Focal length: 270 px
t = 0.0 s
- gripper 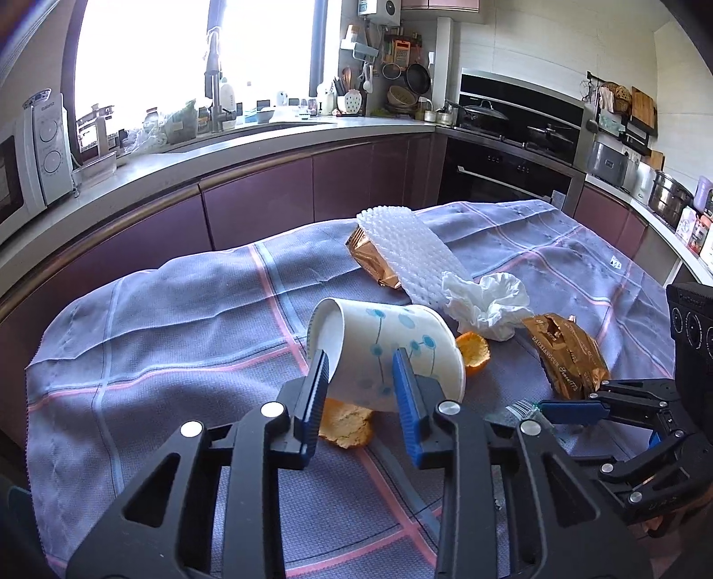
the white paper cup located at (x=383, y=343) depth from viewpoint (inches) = 4.6
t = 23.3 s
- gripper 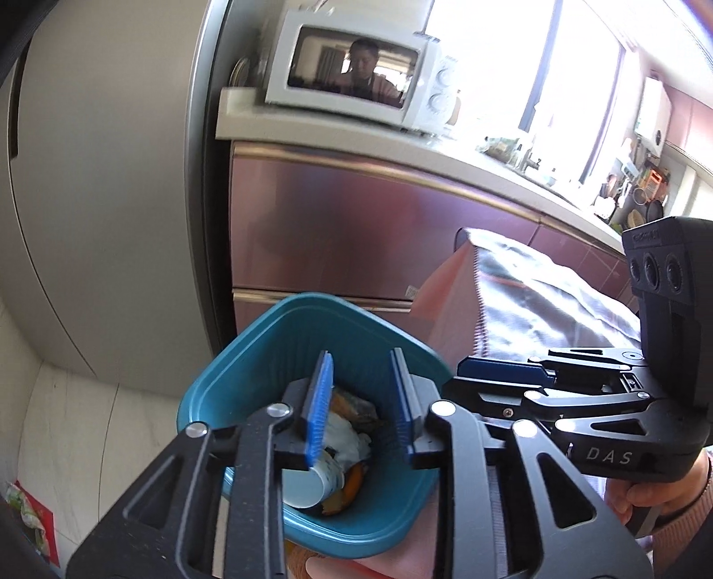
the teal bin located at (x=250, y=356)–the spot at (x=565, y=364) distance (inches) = 9.6
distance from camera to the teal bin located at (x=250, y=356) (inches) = 8.9
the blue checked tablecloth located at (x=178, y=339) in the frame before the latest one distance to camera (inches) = 7.1
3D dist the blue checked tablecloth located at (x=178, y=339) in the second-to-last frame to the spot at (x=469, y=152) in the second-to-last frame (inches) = 61.7
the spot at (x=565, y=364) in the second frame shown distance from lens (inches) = 4.8
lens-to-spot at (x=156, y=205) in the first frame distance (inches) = 14.7
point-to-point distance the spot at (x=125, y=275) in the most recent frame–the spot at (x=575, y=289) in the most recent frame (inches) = 29.7
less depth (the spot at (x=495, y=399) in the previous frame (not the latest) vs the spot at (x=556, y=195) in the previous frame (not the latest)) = spot at (x=495, y=399) in the previous frame (not the latest)
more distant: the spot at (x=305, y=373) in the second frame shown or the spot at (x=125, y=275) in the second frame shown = spot at (x=125, y=275) in the second frame shown
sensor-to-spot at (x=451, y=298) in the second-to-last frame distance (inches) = 7.8
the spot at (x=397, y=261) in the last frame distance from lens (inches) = 22.8
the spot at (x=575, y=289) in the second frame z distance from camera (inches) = 12.1
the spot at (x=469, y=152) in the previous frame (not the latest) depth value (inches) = 51.3
